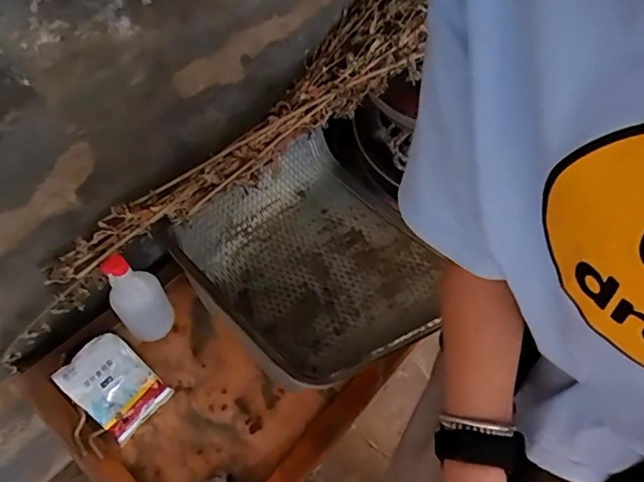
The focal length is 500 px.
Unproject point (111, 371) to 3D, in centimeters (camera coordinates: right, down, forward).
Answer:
(-35.4, 21.9, 82.2)

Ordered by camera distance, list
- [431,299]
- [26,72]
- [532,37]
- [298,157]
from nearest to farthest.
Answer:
[532,37], [26,72], [431,299], [298,157]

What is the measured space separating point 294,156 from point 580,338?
0.861 m

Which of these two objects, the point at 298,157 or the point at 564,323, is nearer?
the point at 564,323

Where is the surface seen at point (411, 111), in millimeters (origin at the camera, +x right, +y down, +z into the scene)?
(198, -289, 1125)

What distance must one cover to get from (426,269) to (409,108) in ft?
1.205

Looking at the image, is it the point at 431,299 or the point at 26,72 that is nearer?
the point at 26,72

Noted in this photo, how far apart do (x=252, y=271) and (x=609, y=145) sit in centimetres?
83.6

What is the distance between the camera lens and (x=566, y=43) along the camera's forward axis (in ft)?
0.749

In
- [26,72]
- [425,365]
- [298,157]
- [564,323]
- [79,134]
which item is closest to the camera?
[564,323]

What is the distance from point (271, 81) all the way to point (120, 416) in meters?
0.707

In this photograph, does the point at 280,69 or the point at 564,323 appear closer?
the point at 564,323

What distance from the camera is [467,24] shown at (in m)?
0.254

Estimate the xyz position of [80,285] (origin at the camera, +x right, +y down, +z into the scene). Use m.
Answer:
(-0.408, 0.076, 0.827)

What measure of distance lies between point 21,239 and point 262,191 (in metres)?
0.472

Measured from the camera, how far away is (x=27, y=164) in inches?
27.82

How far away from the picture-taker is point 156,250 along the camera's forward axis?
40.68 inches

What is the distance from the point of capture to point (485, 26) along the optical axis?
24.9 cm

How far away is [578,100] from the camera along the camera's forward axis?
235mm

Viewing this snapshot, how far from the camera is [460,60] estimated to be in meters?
0.271

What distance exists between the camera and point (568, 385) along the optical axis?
16.89 inches

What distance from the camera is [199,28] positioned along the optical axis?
81.4cm

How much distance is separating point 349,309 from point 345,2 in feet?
2.175
